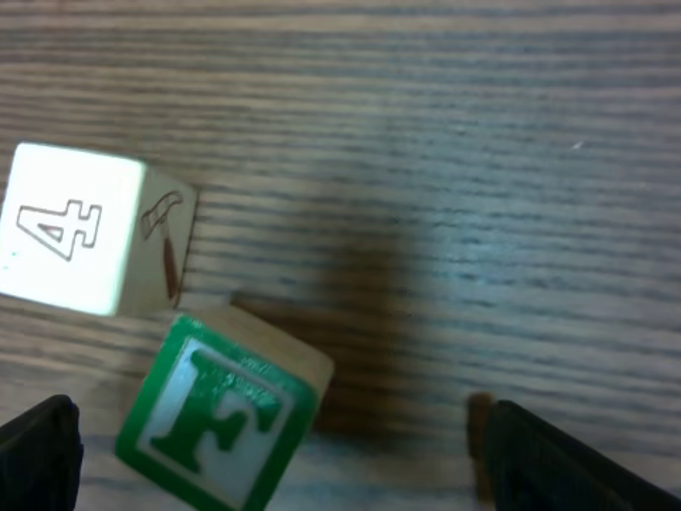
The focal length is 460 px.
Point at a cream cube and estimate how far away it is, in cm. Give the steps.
Pixel: (95, 215)
Opposite edges: (79, 309), (107, 156)
Size in pixels = √((107 - 79)² + (309 - 156)²) = 156 px
True size ≈ 3.0 cm
Depth = focal length · true size / size in pixels = 460 · 3.0 / 156 = 8.8 cm
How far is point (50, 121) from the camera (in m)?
0.126
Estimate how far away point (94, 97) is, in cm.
12.5
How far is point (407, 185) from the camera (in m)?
0.110
